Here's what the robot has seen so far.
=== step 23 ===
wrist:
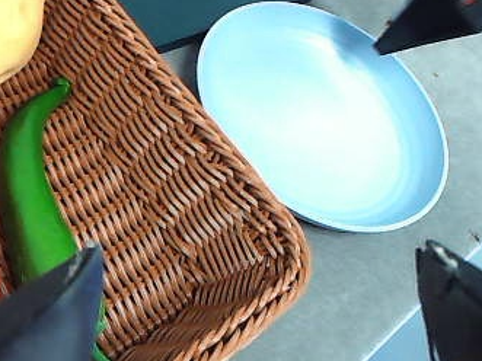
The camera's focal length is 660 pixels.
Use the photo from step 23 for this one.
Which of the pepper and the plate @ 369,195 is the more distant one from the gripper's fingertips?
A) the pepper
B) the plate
B
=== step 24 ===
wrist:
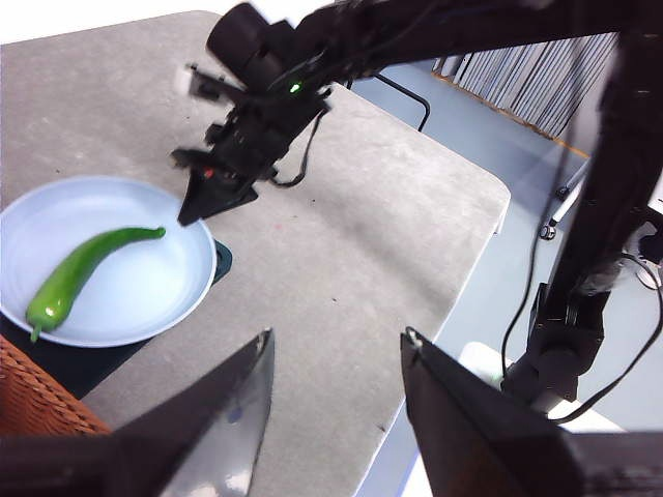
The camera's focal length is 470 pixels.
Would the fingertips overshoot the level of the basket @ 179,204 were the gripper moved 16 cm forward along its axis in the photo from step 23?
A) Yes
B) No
B
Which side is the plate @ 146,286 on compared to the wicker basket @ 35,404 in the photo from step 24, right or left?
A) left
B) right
B
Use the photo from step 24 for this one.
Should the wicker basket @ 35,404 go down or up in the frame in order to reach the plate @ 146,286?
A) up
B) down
A
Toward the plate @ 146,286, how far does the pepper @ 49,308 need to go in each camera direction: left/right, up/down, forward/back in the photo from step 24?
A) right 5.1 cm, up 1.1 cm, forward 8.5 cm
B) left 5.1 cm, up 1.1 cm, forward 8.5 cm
A
